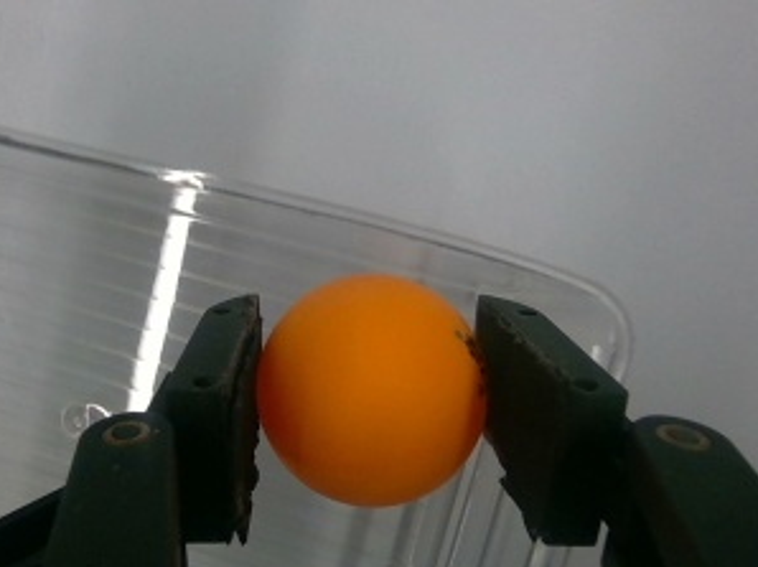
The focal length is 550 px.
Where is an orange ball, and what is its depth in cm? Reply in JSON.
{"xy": [370, 385], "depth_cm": 7.3}
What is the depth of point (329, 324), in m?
0.080
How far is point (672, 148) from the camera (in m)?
0.167
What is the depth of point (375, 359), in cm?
7.5
